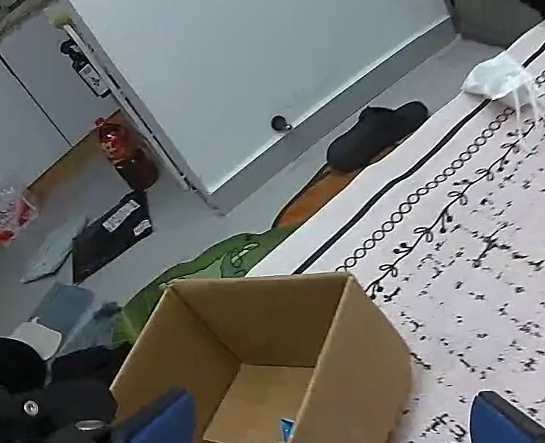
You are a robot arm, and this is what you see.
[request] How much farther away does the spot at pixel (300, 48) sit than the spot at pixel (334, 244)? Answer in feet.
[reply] 3.2 feet.
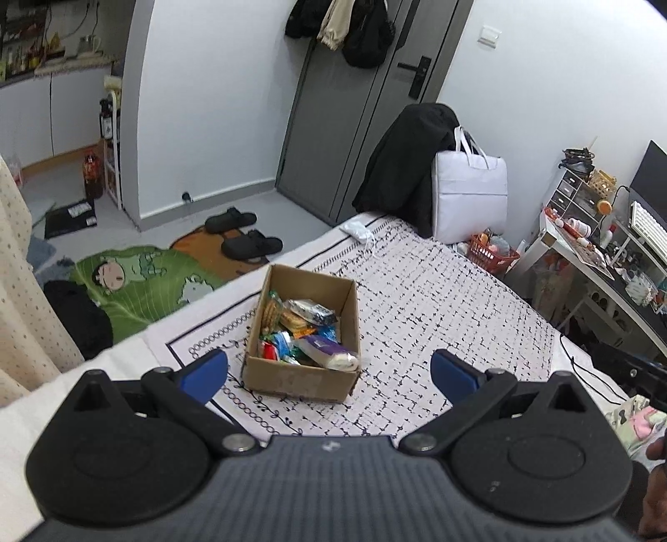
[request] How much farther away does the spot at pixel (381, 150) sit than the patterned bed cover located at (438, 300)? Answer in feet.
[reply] 0.8 feet.
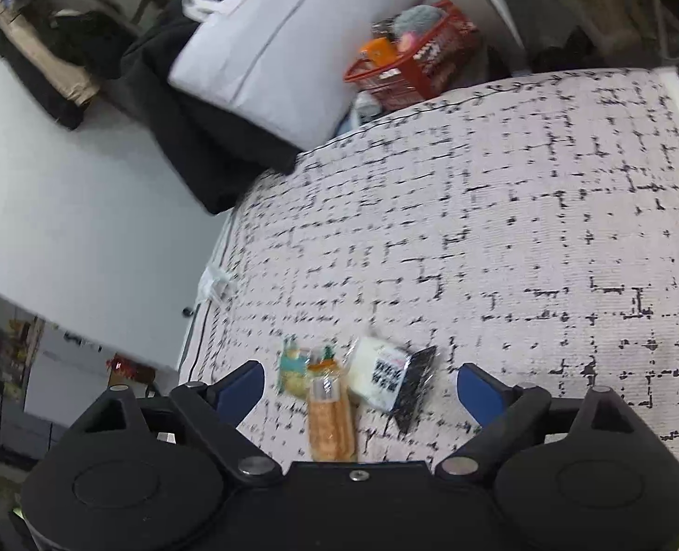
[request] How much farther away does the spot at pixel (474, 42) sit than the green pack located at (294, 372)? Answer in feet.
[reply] 0.2 feet.
